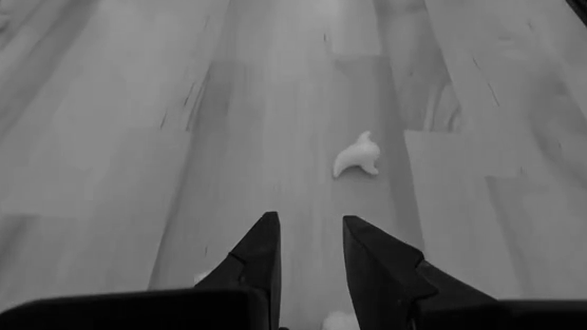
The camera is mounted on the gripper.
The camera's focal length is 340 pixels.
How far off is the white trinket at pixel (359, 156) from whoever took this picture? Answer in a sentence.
The white trinket at pixel (359, 156) sits 20.4 cm from the camera.

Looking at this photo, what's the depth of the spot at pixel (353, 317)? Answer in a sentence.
The spot at pixel (353, 317) has a depth from the camera of 15.2 cm.

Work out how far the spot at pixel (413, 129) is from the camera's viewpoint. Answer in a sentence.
The spot at pixel (413, 129) appears at a camera distance of 23.0 cm.

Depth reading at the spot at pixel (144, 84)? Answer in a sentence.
The distance from the camera to the spot at pixel (144, 84) comes out to 24.6 cm.

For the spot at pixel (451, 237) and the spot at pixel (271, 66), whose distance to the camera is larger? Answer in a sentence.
In this photo, of the spot at pixel (451, 237) and the spot at pixel (271, 66), the more distant one is the spot at pixel (271, 66).

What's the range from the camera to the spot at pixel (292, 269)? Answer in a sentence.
In this image, the depth of the spot at pixel (292, 269) is roughly 17.1 cm.

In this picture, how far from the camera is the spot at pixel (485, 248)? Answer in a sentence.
The spot at pixel (485, 248) lies at roughly 18.1 cm from the camera.

